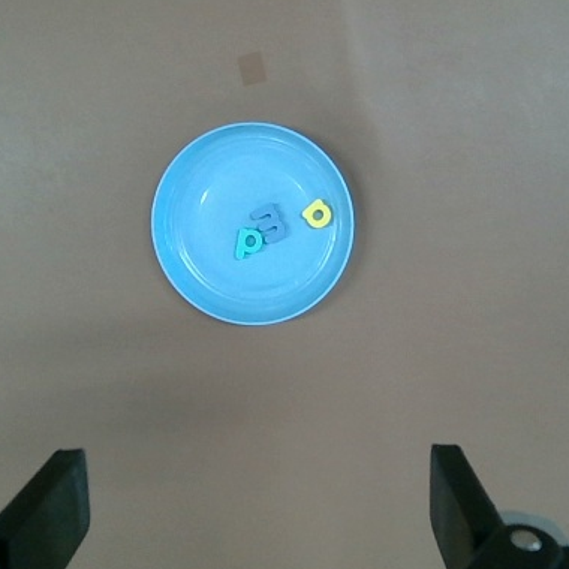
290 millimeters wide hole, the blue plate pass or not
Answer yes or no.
Yes
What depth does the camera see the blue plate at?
591 millimeters
